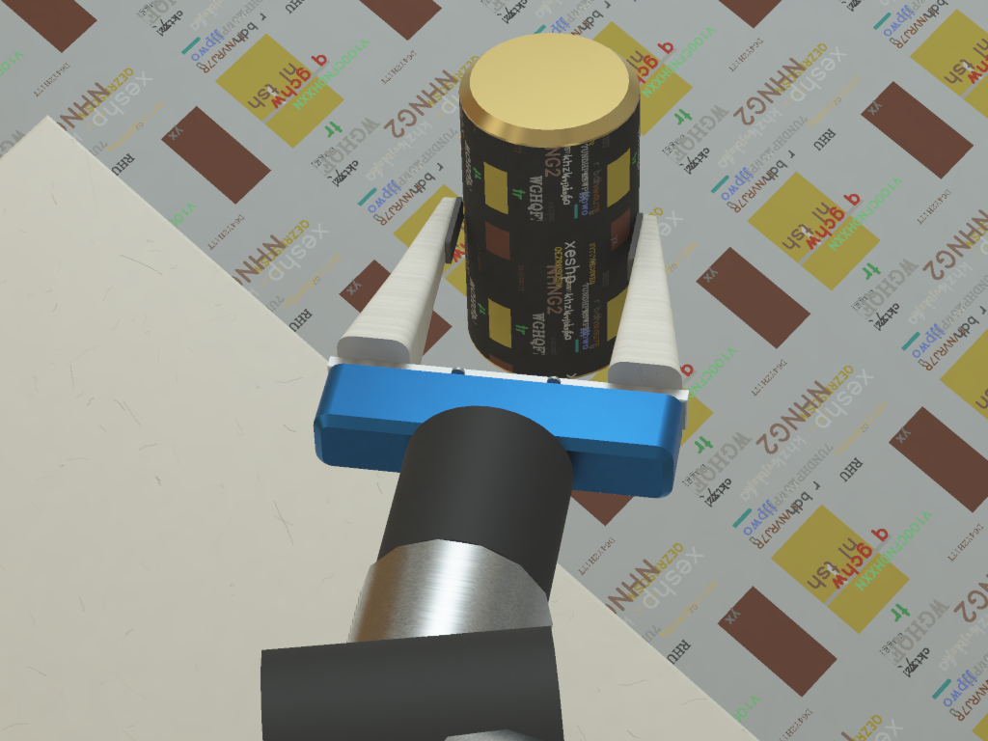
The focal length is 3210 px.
Input: The surface at (379, 112) is how far from the camera? Use meters. Reply in plain English.
Output: It's 2.33 m away.
Input: Tell me how far into the scene the can at (548, 201) sits, measured from the camera. Use meters. Reply in plain English.
Output: The depth is 1.16 m.
Input: farther from camera: the surface at (600, 93) or the surface at (361, 250)? Reply in plain English.
Output: The surface at (361, 250), it's more distant.
Input: Give me the direct distance from the can at (548, 201) to the surface at (236, 252). Use meters. Reply in plain English.
Output: It's about 1.14 m.
Input: Do you think the surface at (610, 22) or the surface at (474, 94) is closer to the camera? Reply in plain English.
Output: The surface at (474, 94) is nearer.
Input: I need to know which is nearer the camera, the surface at (236, 252) or the surface at (342, 410). Reply in plain English.
Output: The surface at (342, 410) is nearer.
Input: Give an estimate of the distance between the surface at (610, 22) and the surface at (379, 112). Use meters. Reply in plain English.
Output: ~0.18 m
